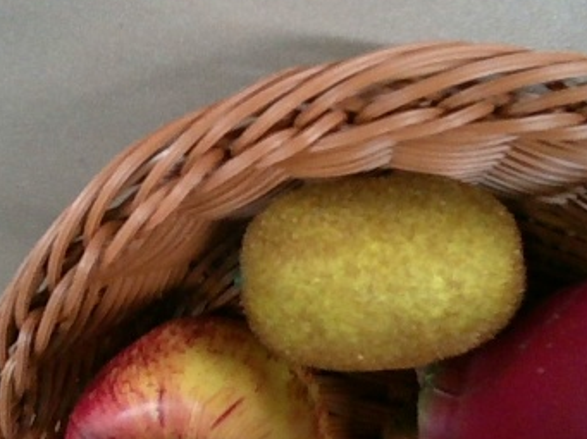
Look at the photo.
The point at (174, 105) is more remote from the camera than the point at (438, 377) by 3.2 cm.
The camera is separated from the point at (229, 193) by 15.1 cm.
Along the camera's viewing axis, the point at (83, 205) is 14.0 cm out.
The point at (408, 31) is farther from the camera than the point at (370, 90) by 5.6 cm.
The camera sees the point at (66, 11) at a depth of 19.2 cm.
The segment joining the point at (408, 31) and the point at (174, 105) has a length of 7.1 cm.
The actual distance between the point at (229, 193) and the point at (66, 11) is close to 8.6 cm.
